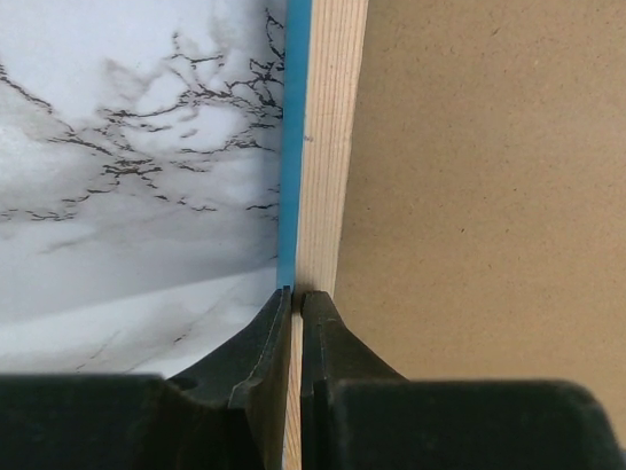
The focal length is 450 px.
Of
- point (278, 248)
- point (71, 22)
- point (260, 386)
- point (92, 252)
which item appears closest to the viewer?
point (260, 386)

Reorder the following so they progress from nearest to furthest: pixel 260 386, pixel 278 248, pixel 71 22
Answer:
pixel 260 386 < pixel 71 22 < pixel 278 248

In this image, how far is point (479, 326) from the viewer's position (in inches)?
7.68

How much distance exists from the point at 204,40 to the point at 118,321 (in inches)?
3.84

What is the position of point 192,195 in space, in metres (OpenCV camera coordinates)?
(-0.037, -0.012, 0.140)

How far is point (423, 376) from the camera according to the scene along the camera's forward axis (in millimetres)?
206

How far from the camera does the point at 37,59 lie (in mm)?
108

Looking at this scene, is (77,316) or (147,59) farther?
(77,316)

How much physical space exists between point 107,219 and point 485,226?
132 millimetres

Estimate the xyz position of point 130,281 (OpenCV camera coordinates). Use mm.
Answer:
(-60, 15, 149)

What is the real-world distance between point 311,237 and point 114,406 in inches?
4.56

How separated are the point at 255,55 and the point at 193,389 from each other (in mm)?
91

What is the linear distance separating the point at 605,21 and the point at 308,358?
14.1 cm

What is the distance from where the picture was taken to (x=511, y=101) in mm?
147

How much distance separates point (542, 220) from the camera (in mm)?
173

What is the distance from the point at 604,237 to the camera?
0.18m

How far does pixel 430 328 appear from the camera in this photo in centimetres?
19.1

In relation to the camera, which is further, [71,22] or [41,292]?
[41,292]

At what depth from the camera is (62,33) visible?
10.7cm

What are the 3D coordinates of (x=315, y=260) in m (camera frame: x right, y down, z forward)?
(0.001, 0.009, 0.150)

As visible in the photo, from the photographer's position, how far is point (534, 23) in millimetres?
137

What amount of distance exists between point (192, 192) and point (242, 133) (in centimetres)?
2.4
